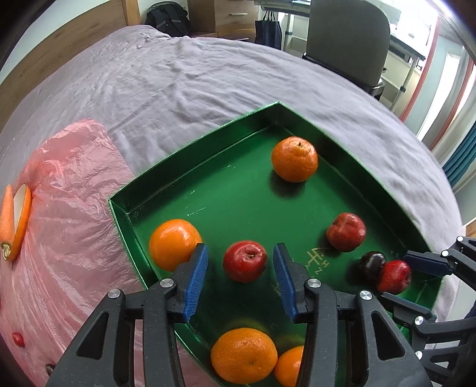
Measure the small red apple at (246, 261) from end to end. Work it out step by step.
Real span: about 2.9 cm
Edges: (223, 257), (265, 265)
Apparent span = sqrt((265 - 223)^2 + (265 - 257)^2) = 43 px
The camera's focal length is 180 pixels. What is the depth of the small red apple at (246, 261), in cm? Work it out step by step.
Distance from the camera = focal length * real span / apparent span = 180 * 2.9 / 43 = 12.1 cm
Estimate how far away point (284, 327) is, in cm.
11.6
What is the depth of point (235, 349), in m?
0.084
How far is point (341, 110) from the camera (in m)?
0.228
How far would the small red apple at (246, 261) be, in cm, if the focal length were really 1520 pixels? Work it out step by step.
Distance from the camera = focal length * real span / apparent span = 1520 * 2.9 / 43 = 102.5 cm
